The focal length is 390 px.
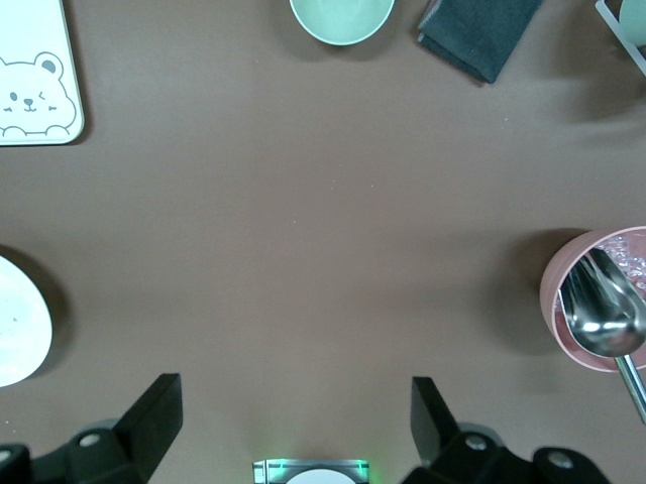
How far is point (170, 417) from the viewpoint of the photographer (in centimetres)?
14.0

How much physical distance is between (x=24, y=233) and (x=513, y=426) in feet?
2.644

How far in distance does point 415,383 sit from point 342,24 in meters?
0.456

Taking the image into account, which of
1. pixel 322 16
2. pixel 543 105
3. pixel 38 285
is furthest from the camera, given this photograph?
pixel 38 285

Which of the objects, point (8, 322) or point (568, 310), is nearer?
point (568, 310)

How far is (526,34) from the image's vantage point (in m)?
0.486

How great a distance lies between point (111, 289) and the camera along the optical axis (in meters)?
0.573

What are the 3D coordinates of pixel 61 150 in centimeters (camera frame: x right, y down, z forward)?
(-35.6, -12.5, 52.1)

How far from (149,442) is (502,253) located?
53.9 centimetres

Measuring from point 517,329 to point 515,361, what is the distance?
56 mm

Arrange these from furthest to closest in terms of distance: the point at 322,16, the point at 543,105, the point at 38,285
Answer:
the point at 38,285, the point at 543,105, the point at 322,16

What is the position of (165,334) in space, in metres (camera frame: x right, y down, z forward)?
(-0.244, 0.138, 0.592)

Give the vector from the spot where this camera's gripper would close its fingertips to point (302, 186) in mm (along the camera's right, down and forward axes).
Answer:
(-21, -139, 371)

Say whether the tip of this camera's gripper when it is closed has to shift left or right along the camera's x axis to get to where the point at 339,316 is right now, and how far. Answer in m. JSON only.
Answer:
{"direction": "right", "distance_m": 0.032}

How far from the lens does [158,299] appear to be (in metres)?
0.578

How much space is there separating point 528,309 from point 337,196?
33.4 centimetres

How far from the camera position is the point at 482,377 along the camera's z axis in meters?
0.613

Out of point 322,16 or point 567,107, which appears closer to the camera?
point 322,16

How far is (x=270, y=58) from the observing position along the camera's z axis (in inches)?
19.40

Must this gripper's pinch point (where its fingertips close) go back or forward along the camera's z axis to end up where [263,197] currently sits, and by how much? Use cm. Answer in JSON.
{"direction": "forward", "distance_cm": 37.5}

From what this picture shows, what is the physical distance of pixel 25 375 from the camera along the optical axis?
0.574 meters

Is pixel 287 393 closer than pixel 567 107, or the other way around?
pixel 567 107

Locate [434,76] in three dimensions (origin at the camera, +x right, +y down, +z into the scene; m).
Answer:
(0.140, -0.215, 0.499)

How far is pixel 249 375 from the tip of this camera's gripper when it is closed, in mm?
483

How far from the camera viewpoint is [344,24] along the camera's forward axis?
0.471m

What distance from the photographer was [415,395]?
0.459 ft

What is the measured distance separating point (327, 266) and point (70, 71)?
1.381 feet
